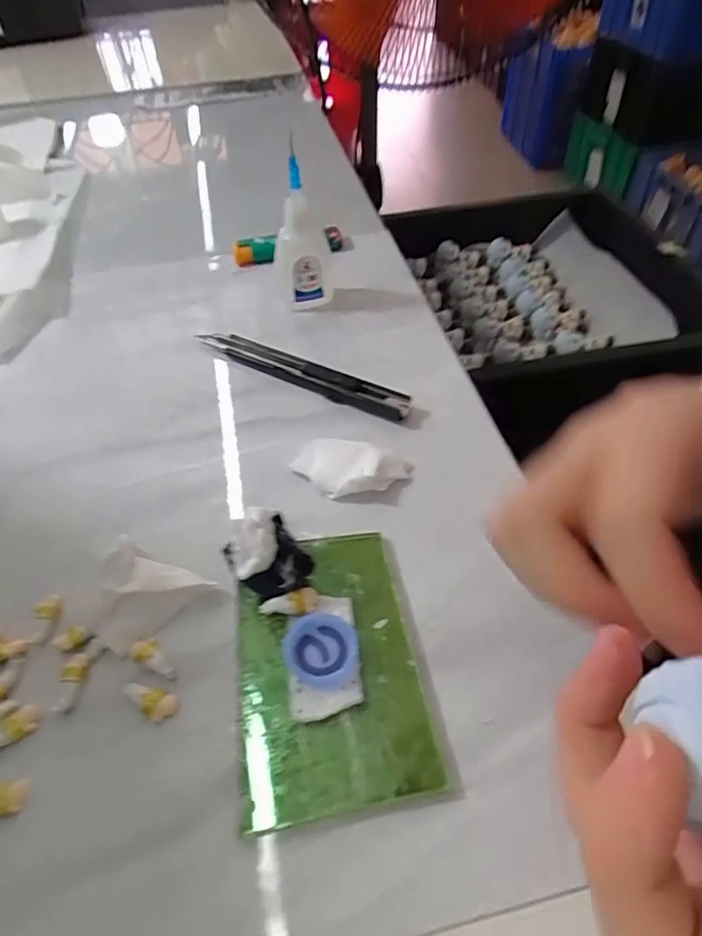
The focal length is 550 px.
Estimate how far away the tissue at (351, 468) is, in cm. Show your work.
Edges: (290, 465), (411, 475)
Real size across the line of sight: about 5.8 cm
Apparent size = sqrt((411 - 290)^2 + (475 - 465)^2) = 121 px
Depth = focal length * real size / apparent size = 550 * 5.8 / 121 = 26.4 cm
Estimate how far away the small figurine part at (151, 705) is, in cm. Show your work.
Edges: (124, 689), (176, 713)
Real size across the line of sight: about 2.1 cm
Apparent size = sqrt((176 - 124)^2 + (713 - 689)^2) = 57 px
Depth = focal length * real size / apparent size = 550 * 2.1 / 57 = 20.3 cm
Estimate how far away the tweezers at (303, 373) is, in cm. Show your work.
Edges: (196, 337), (410, 411)
Real size across the line of sight: about 12.8 cm
Apparent size = sqrt((410 - 196)^2 + (411 - 337)^2) = 226 px
Depth = focal length * real size / apparent size = 550 * 12.8 / 226 = 31.2 cm
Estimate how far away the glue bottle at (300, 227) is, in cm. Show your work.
Edges: (291, 136), (310, 309)
Real size across the line of sight: about 10.4 cm
Apparent size = sqrt((310 - 291)^2 + (309 - 136)^2) = 174 px
Depth = focal length * real size / apparent size = 550 * 10.4 / 174 = 32.9 cm
